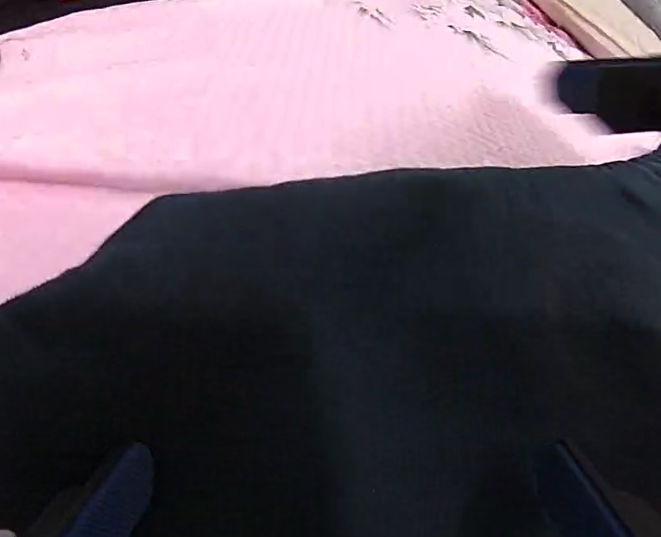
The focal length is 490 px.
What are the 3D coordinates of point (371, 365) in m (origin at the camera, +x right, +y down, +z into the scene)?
(0.011, 0.026, 0.129)

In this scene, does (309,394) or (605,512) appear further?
(309,394)

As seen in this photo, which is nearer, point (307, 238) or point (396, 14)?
point (307, 238)

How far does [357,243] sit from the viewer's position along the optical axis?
15.2cm

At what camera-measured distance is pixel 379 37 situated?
0.328 m

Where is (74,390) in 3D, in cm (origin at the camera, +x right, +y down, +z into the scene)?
(-6.0, 2.7, 9.9)

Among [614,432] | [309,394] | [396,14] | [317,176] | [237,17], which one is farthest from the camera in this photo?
[396,14]

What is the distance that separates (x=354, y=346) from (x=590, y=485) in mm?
71

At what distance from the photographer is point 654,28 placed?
0.514 metres

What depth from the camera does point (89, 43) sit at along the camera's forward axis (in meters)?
0.230

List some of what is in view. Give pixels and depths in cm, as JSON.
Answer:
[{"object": "navy pants", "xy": [345, 372], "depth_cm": 12.4}, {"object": "pink bedspread", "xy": [203, 119], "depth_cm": 21.5}]

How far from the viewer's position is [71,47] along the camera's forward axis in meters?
0.224

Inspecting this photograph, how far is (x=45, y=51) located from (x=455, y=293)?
0.798 feet

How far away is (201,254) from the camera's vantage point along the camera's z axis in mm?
132

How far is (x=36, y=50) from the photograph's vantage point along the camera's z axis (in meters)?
0.215

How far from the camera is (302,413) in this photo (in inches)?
4.47

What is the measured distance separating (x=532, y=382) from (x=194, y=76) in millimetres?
213

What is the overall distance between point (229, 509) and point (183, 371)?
0.035m
